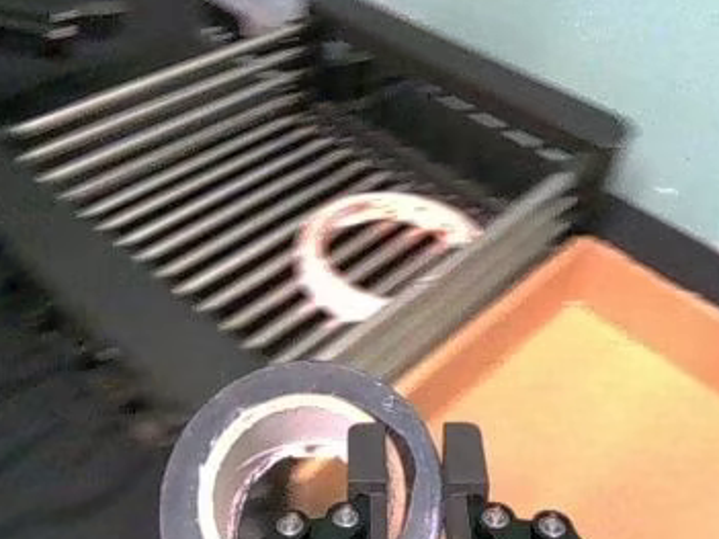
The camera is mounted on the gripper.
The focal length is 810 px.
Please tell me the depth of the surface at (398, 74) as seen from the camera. The camera is 18.5 inches from the surface at (398, 74).
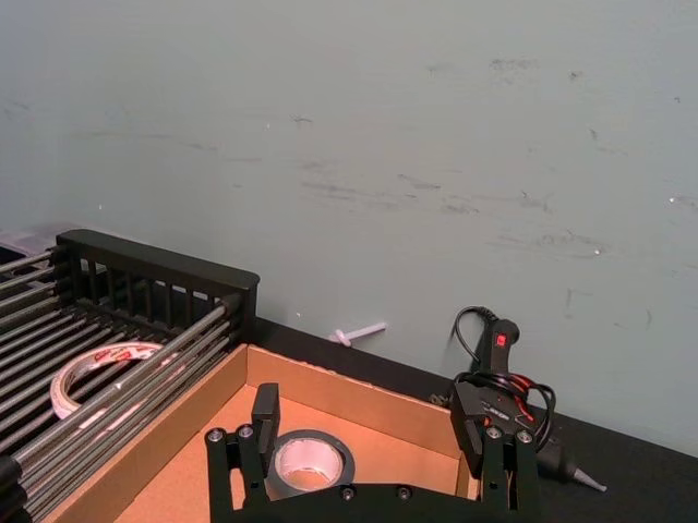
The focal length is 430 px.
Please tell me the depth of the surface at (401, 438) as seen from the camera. The camera is 13.3 inches from the surface at (401, 438).
